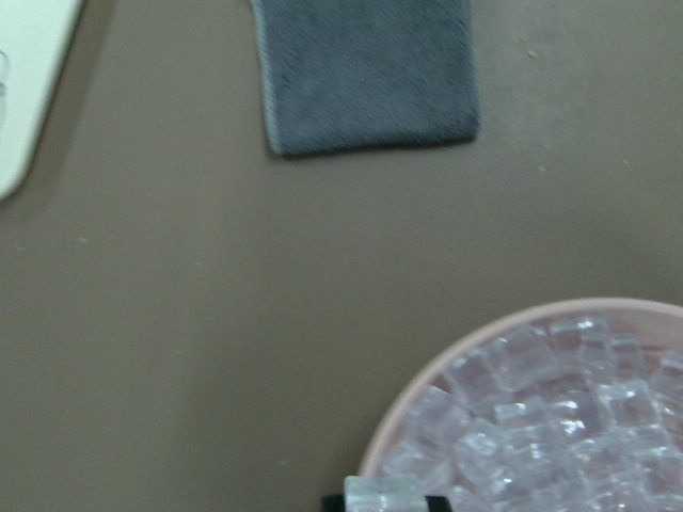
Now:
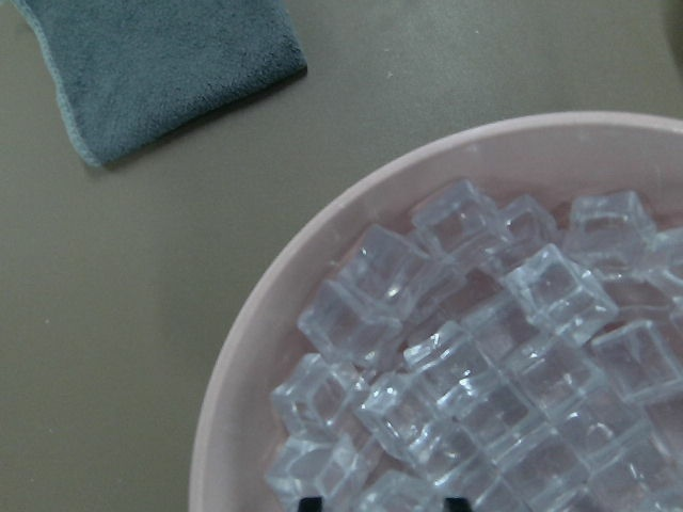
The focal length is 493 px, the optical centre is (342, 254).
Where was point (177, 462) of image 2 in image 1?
[270, 411]
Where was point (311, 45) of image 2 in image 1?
[486, 118]
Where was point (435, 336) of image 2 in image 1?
[522, 405]
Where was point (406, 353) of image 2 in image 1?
[499, 410]
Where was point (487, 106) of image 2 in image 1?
[609, 225]
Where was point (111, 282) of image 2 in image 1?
[258, 252]
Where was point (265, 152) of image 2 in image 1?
[418, 193]
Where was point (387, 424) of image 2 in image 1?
[476, 459]
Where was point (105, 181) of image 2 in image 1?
[277, 167]
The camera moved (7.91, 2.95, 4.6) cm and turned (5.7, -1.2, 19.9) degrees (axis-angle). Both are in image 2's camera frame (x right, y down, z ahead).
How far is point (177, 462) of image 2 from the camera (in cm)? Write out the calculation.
Match in image 1: (270, 411)
Lens distortion: small
Corrected for the turn = (270, 411) rotated by (-5.7, 1.2, -19.9) degrees = (346, 480)
Shift in x = 346 - 177 = 169 px
Pixels from centre = 346 - 342 = 4 px
Depth = (focal length × move right - pixels from centre × move ahead) / shift = (493 × 7.91 - 4 × 4.6) / 169 = (3899.63 - 18.4) / 169 = 3881.23 / 169 = 23.0 cm
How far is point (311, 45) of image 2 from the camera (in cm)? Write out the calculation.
Match in image 1: (486, 118)
Lens distortion: small
Corrected for the turn = (486, 118) rotated by (-5.7, 1.2, -19.9) degrees = (448, 127)
Shift in x = 448 - 311 = 137 px
Pixels from centre = 448 - 342 = 106 px
Depth = (focal length × move right - pixels from centre × move ahead) / shift = (493 × 7.91 - 106 × 4.6) / 137 = (3899.63 - 487.6) / 137 = 3412.03 / 137 = 24.9 cm
